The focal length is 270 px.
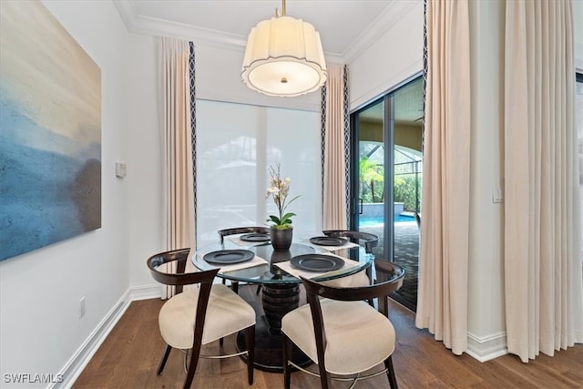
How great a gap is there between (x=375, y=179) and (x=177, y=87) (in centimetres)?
260

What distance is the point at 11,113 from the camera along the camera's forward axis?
123cm

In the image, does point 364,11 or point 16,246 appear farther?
point 364,11

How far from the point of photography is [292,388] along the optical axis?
1.64m

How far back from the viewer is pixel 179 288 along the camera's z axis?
2.12 meters

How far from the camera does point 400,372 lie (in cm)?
180

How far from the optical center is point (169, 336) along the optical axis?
1.53 meters

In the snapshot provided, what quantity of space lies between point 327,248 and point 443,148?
3.92 ft

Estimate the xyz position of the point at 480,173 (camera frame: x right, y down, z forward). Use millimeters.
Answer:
(1365, -151, 1943)

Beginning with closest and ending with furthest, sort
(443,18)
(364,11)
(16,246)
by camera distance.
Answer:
(16,246) < (443,18) < (364,11)

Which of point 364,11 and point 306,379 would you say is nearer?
point 306,379

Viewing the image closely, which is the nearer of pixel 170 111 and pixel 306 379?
pixel 306 379

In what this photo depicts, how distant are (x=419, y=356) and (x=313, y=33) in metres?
2.45

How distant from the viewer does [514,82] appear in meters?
1.94

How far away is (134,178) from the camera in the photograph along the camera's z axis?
3021 millimetres

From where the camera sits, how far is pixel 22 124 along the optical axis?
130 centimetres

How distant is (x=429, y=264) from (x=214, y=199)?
2.49 m

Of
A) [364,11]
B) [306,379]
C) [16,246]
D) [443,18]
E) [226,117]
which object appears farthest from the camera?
[226,117]

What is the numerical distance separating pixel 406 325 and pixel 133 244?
9.68 ft

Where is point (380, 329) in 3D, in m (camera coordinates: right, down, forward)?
(0.47, 0.71, 1.41)

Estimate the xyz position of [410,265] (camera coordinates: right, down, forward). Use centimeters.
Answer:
(137, 82, 310)

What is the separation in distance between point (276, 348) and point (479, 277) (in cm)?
158

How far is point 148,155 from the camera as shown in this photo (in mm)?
3064
